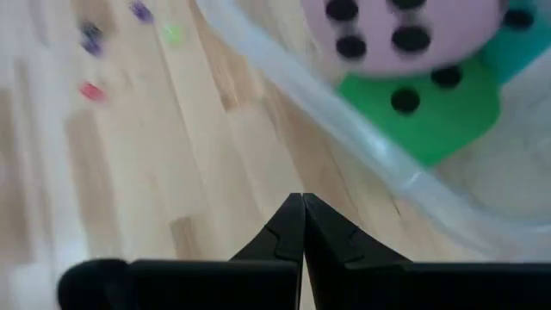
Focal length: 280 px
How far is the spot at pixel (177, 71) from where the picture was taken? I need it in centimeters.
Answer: 29.5cm, roughly.
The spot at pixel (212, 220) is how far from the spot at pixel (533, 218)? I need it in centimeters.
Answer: That's roughly 26.3cm.
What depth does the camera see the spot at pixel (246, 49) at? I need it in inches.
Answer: Somewhere near 11.2in.
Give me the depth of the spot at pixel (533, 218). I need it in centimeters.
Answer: That's 21.5cm.
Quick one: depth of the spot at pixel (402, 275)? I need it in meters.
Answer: Looks like 0.037m.
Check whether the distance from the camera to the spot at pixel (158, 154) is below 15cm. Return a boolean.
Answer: false
